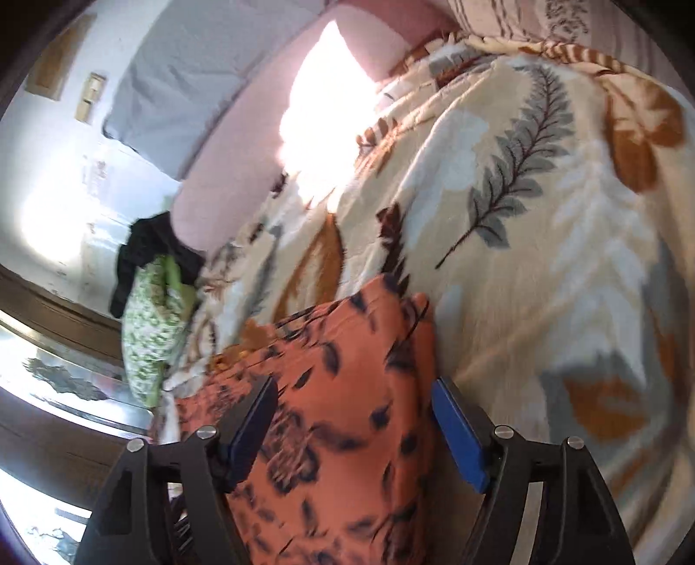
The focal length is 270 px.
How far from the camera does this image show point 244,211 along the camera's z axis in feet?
1.552

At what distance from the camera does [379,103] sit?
0.293 metres

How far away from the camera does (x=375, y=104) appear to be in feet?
0.979

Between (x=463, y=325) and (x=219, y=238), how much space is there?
21.02 inches

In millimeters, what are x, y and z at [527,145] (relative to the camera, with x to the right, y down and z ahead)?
(133, -122, 143)

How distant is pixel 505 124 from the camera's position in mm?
158

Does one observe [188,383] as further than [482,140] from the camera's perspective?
Yes

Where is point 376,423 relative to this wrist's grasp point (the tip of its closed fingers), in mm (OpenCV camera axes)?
(12, 28, 8)

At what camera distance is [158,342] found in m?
0.549

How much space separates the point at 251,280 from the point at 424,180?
30.1cm

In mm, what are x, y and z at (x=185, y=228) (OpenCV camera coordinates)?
(-387, -180, 512)

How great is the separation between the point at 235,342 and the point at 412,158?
1.141 feet

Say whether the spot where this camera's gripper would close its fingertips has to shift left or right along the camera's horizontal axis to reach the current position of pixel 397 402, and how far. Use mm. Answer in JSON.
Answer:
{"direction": "right", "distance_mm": 22}

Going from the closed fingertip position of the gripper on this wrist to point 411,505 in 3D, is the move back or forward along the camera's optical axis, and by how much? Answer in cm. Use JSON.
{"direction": "back", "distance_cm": 2.6}

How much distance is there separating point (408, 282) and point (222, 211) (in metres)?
0.453

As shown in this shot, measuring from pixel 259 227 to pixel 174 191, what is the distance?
52.6 cm

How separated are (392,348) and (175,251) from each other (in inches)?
24.50

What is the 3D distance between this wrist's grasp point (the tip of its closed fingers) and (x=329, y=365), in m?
0.060

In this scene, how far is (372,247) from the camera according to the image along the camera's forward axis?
221 mm

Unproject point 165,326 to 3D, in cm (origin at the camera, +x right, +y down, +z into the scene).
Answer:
(-44.5, 4.8, 52.4)

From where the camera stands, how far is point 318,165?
35.9cm

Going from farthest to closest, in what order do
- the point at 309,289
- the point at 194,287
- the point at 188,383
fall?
the point at 194,287
the point at 188,383
the point at 309,289

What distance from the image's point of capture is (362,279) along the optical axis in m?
0.213

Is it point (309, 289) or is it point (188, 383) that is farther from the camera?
point (188, 383)

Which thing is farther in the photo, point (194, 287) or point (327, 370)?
point (194, 287)

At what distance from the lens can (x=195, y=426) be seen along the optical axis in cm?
35.7

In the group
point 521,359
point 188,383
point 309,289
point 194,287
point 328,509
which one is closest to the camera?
point 521,359
